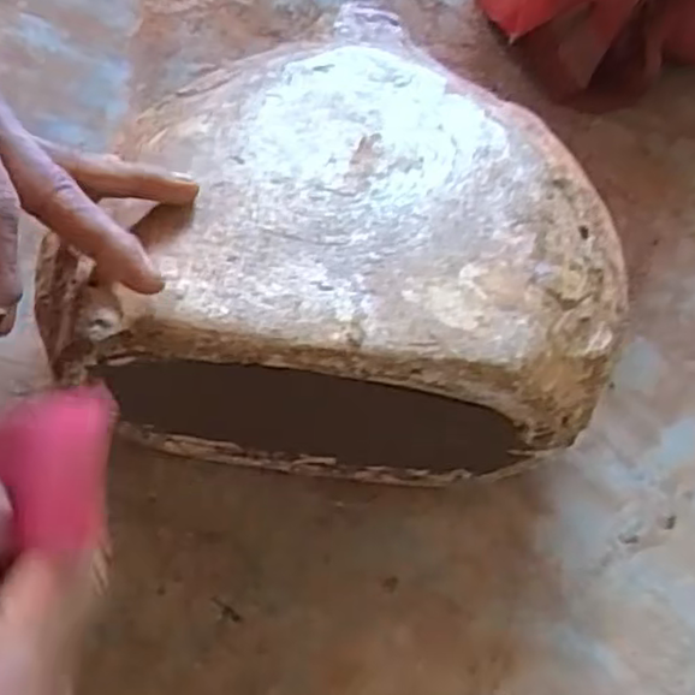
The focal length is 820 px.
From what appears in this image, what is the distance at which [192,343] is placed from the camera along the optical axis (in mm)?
320

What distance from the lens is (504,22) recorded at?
554 millimetres

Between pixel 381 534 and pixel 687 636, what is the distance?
0.154 m

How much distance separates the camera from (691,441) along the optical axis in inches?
17.90

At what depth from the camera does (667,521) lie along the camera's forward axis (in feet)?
1.422

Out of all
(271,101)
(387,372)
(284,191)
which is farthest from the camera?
(271,101)

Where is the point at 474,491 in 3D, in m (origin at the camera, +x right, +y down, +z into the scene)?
(0.064, 0.073, 0.425)

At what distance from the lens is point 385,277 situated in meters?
0.336

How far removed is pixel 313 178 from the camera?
1.196 feet

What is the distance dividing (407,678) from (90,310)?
0.222 meters

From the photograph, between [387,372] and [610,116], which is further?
[610,116]

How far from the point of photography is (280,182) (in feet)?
1.188

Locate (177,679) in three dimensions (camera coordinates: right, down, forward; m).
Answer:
(-0.079, 0.152, 0.383)

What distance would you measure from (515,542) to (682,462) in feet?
0.347

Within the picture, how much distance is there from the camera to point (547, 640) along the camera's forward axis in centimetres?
40.4

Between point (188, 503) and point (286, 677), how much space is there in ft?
0.312

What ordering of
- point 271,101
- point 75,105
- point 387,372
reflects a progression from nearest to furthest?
1. point 387,372
2. point 271,101
3. point 75,105

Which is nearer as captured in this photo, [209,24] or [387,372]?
[387,372]

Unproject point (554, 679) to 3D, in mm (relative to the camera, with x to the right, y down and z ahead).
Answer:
(97, 155, 397)

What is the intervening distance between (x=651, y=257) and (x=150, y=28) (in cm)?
36.7

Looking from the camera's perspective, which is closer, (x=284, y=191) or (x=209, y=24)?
(x=284, y=191)

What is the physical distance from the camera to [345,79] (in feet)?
1.328

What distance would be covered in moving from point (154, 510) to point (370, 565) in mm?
111
